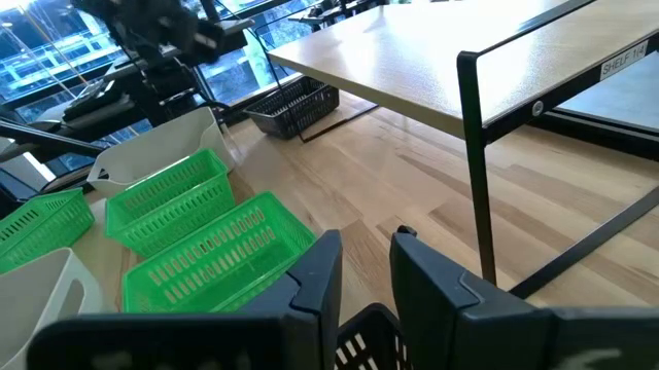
EE-frame delta to the shelf plank at (x=383, y=54) (mm): 32 to the right, 61 up, 217 forward
gripper lateral delta to the small green basket at (x=170, y=205) (mm): 203 to the left
the small green basket at (x=170, y=205) depth along approach from the jaw tips (mm): 260
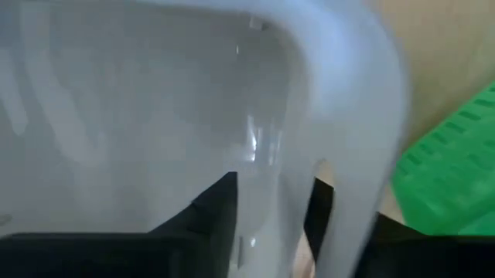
EE-frame delta to the green basket at (x=444, y=174) (mm): 65 to the right, 11 up, 11 back
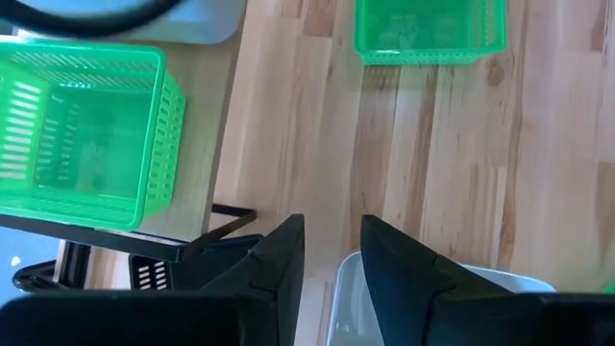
EE-frame delta to the green basket at (x=92, y=97) (mm): 188 to the left, 30 up, 162 forward
